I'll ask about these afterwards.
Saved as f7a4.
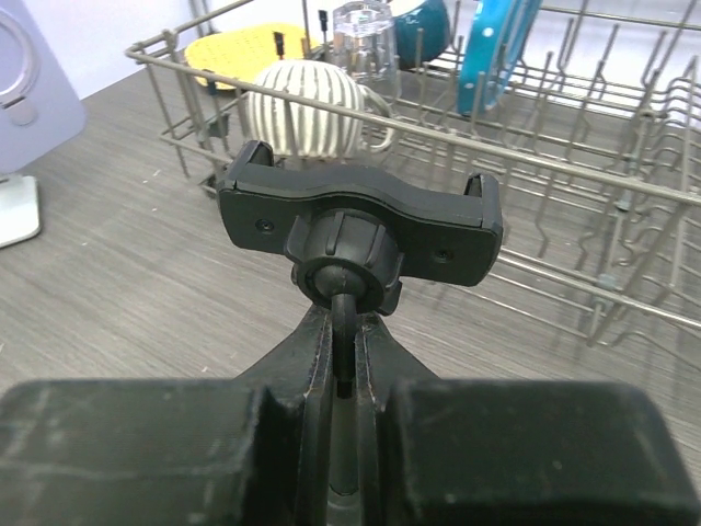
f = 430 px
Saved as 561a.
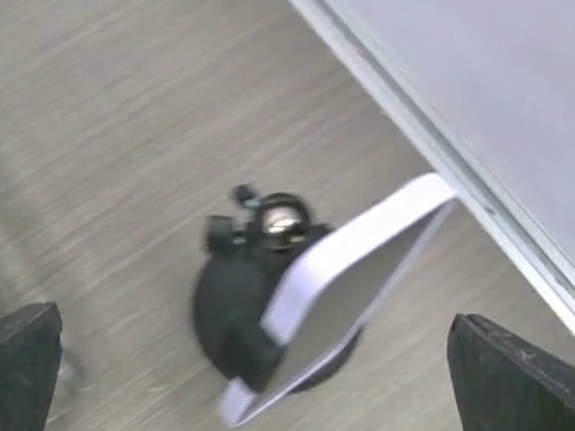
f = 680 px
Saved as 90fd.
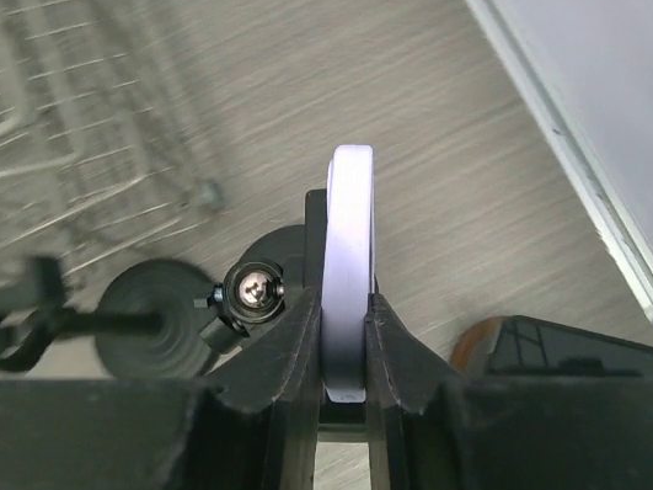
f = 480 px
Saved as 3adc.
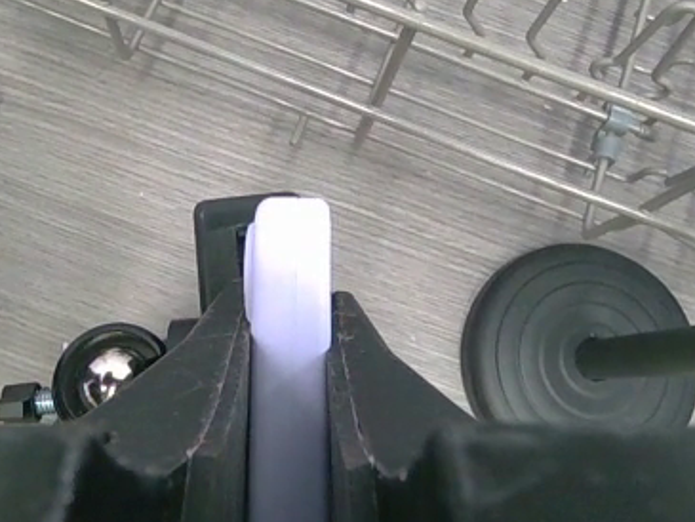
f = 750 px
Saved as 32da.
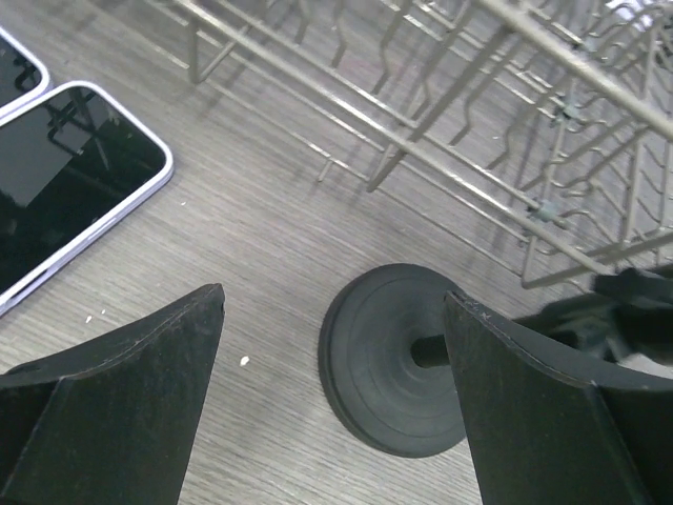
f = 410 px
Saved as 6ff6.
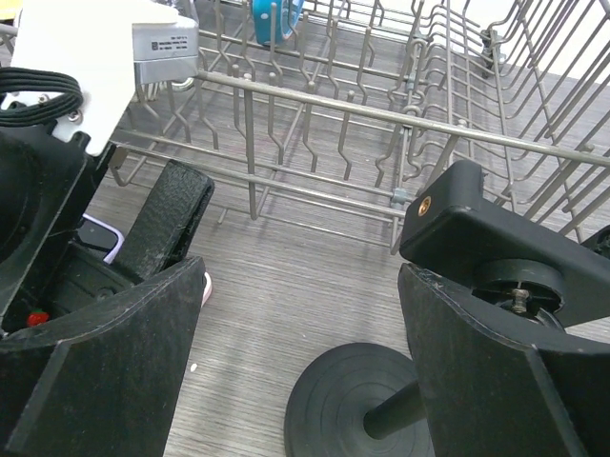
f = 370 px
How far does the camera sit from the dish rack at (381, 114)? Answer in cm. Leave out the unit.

18.0

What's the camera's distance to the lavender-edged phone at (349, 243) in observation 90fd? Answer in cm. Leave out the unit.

12.9

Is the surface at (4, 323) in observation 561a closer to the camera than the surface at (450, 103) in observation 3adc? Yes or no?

yes

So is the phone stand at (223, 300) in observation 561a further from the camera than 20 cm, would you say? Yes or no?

yes

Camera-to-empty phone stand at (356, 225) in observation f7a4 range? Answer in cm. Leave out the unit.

11.1

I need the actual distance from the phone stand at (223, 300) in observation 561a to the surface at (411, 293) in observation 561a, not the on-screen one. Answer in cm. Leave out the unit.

12.5

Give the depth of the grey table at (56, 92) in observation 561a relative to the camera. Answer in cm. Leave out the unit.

50.3

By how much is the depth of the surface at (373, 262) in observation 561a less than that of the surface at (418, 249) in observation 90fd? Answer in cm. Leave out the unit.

17.4

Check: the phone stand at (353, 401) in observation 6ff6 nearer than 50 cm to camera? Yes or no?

yes

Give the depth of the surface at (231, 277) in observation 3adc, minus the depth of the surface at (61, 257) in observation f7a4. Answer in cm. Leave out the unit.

-24.6

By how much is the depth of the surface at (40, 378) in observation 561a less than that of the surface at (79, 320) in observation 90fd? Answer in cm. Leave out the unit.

16.2

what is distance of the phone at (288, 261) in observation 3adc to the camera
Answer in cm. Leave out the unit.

11.2

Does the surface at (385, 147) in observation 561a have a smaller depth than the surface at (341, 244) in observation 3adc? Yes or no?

no

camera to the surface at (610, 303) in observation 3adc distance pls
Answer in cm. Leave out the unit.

35.5

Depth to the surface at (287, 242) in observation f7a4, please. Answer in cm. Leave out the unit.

11.7

